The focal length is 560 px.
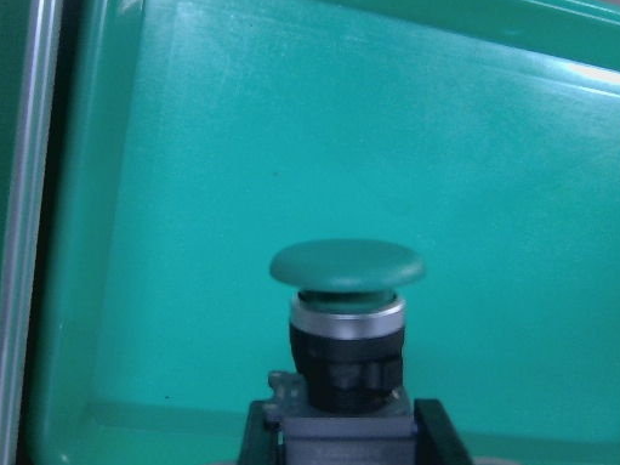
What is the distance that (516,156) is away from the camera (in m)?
0.287

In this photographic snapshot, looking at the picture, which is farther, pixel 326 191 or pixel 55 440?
pixel 326 191

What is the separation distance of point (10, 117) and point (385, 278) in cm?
13.0

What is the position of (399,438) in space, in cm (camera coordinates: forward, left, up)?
(13.8, -2.2, -5.0)

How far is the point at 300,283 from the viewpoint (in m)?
0.145

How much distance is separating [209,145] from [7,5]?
100 millimetres

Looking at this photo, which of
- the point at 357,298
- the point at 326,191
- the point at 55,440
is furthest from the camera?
the point at 326,191

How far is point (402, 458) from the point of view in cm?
13.7

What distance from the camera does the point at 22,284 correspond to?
0.187m

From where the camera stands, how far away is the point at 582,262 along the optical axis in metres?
0.298

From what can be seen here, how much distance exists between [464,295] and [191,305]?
136 millimetres

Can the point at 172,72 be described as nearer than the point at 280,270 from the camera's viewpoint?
No

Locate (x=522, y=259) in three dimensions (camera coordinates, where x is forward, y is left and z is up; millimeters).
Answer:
(292, -109, -14)

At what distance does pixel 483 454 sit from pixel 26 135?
26.0 cm

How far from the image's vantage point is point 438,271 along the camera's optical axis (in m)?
0.283

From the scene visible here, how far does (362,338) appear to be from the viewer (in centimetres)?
13.7

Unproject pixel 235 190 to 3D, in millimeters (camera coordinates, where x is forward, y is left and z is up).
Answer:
(262, 34, 20)

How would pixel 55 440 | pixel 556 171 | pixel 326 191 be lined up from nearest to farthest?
1. pixel 55 440
2. pixel 326 191
3. pixel 556 171

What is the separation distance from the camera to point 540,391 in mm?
299

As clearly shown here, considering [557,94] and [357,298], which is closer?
[357,298]

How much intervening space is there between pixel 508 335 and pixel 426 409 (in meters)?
0.162

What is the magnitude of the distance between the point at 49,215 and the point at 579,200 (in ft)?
0.838

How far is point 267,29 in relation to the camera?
25.8cm
